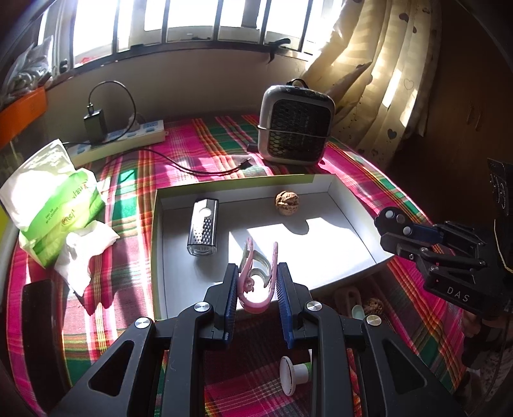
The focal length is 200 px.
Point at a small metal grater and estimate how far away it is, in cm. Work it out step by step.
Position in the image: (204, 228)
Opposite edges: (190, 226), (216, 228)
Apparent span = √((216 - 190)² + (228 - 226)²) = 26 px
Physical span ≈ 2.6 cm
Distance = focal length × physical span / apparent span = 200 × 2.6 / 26 = 20.0 cm
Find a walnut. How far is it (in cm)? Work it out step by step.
Position in the image: (286, 203)
Opposite edges: (287, 191), (287, 216)
Apparent span = 216 - 191 = 25 px
Physical span ≈ 3.0 cm
Distance = focal length × physical span / apparent span = 200 × 3.0 / 25 = 24.0 cm
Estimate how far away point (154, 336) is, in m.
0.061
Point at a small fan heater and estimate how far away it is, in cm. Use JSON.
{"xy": [295, 128], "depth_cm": 27.6}
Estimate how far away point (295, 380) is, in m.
0.099
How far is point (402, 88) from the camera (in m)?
0.512
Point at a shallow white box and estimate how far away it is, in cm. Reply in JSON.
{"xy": [157, 257], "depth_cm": 15.9}
